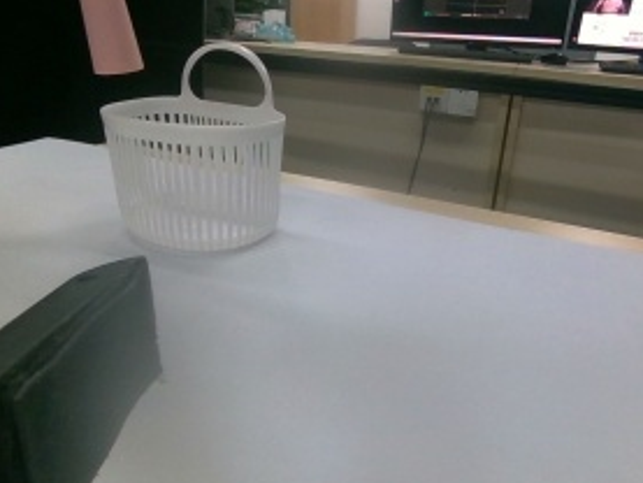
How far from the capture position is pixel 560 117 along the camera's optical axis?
1374mm

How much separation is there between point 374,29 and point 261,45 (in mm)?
931

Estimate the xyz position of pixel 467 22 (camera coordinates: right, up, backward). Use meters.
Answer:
(0.512, 0.766, -1.719)

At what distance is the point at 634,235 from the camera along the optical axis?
1.397 m

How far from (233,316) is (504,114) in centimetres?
133.5

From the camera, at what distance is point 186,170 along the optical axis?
0.345 meters

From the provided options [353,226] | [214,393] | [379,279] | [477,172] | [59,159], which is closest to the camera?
[214,393]

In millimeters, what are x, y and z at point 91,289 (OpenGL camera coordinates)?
(-34, -7, -76)

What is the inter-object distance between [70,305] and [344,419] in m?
0.174

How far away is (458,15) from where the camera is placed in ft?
5.661

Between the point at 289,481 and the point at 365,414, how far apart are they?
49 mm

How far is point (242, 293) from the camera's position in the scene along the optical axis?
324 mm

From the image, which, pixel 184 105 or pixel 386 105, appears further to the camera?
pixel 386 105

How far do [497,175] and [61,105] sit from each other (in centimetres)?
118.9

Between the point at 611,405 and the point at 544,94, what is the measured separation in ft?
4.337

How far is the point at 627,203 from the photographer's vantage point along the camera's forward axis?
1.376 meters

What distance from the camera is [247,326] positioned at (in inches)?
11.45

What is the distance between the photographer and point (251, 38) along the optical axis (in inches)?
80.05

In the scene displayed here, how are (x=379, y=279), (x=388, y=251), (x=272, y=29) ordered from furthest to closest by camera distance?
(x=272, y=29) > (x=388, y=251) > (x=379, y=279)

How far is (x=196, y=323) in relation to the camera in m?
0.292

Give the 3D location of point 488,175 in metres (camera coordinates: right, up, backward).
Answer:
(0.512, 0.202, -1.508)

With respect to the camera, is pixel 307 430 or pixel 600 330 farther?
pixel 600 330

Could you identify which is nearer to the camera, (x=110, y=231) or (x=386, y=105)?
(x=110, y=231)
